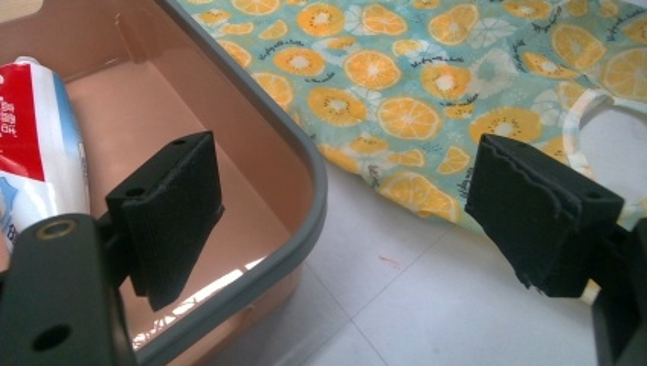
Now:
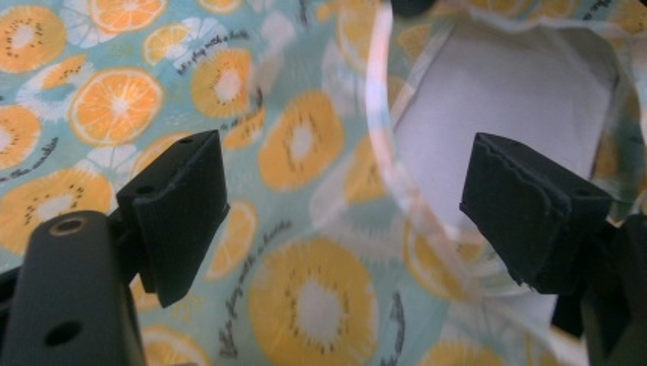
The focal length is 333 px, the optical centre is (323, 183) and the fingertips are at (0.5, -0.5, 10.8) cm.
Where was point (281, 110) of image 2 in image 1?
[487, 110]
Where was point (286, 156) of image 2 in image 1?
[490, 132]
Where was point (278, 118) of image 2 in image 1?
[484, 113]
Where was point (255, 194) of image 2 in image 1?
[465, 143]
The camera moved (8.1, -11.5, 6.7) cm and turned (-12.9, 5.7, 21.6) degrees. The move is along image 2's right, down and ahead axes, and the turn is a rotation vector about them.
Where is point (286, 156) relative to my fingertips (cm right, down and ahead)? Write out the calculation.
Match in image 1: (490, 132)
Lens distortion: small
Corrected for the turn = (490, 132) rotated by (12.9, -5.7, -21.6) degrees = (417, 1)
Parallax in y = 1 − 156 = -155 px
Pixels from centre = 1 − 183 = -182 px
Depth = (focal length × move down − pixels from centre × move ahead) ÷ parallax = (333 × (-11.5) − (-182) × 6.7) ÷ (-155) = (-3829.5 − (-1219.4)) ÷ (-155) = -2610.1 ÷ (-155) = 16.8 cm
Right of the camera = (x − centre x) × depth ÷ focal length = (286 − 323) × 16.8 ÷ 333 = -1.9 cm
Down from the camera = (y − centre y) × depth ÷ focal length = (156 − 183) × 16.8 ÷ 333 = -1.4 cm
From the fingertips = (right, down, depth) − fingertips = (-1.9, -1.4, 16.8) − (0.5, -0.5, 10.8) = (-2.4, -0.9, 6.0) cm
Would closing now pinch that exact spot? no
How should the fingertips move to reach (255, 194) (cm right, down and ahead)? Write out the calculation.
Match in image 1: (465, 143)
Lens distortion: small
Corrected for the turn = (465, 143) rotated by (12.9, -5.7, -21.6) degrees = (397, 22)
Parallax in y = 22 − 194 = -172 px
Pixels from centre = 22 − 183 = -161 px
Depth = (focal length × move down − pixels from centre × move ahead) ÷ parallax = (333 × (-11.5) − (-161) × 6.7) ÷ (-172) = (-3829.5 − (-1078.7)) ÷ (-172) = -2750.8 ÷ (-172) = 16.0 cm
Right of the camera = (x − centre x) × depth ÷ focal length = (255 − 323) × 16.0 ÷ 333 = -3.3 cm
Down from the camera = (y − centre y) × depth ÷ focal length = (194 − 183) × 16.0 ÷ 333 = 0.5 cm
From the fingertips = (right, down, depth) − fingertips = (-3.3, 0.5, 16.0) − (0.5, -0.5, 10.8) = (-3.8, 1.0, 5.2) cm
Would closing now pinch that exact spot? no
